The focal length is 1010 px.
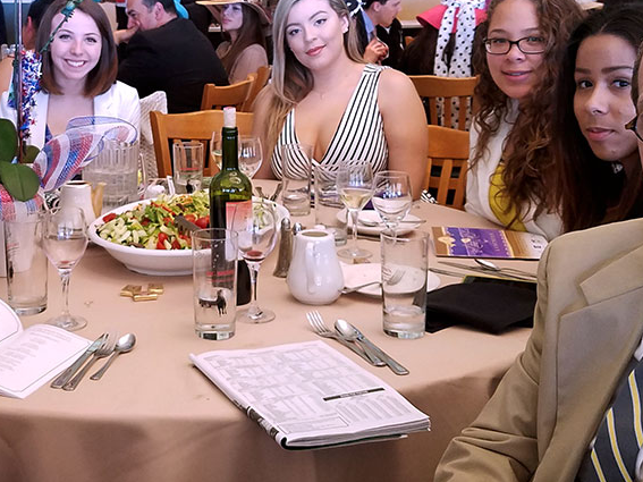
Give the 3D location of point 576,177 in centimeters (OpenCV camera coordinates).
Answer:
(55, -14, 228)

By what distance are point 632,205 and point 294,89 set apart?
187 cm

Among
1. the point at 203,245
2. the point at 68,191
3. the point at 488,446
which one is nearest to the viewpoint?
the point at 488,446

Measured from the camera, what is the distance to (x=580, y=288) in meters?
1.48

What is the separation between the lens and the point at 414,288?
1.95m

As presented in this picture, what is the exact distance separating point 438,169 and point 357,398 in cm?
223

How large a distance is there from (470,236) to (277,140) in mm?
1285

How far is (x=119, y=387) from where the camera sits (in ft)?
5.51

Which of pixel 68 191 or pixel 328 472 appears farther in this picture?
pixel 68 191

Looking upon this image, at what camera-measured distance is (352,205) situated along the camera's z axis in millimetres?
2594

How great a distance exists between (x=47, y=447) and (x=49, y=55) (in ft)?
7.57

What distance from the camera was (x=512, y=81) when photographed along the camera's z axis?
3.07 m

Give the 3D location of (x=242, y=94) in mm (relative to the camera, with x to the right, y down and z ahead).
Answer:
(-391, -720, 4947)

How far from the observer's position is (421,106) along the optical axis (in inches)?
143

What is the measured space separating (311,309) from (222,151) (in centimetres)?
41

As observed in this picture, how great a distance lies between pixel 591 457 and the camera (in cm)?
142

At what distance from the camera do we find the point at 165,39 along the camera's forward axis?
5265 millimetres

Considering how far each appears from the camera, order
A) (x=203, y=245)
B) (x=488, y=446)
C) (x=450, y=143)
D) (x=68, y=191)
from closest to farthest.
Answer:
(x=488, y=446)
(x=203, y=245)
(x=68, y=191)
(x=450, y=143)

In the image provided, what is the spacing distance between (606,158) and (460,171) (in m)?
1.34

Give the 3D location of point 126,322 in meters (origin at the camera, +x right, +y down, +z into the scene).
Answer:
(-0.39, 0.16, 2.00)

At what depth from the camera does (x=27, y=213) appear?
206cm

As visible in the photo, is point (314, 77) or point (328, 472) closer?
point (328, 472)

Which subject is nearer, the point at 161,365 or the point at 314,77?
the point at 161,365
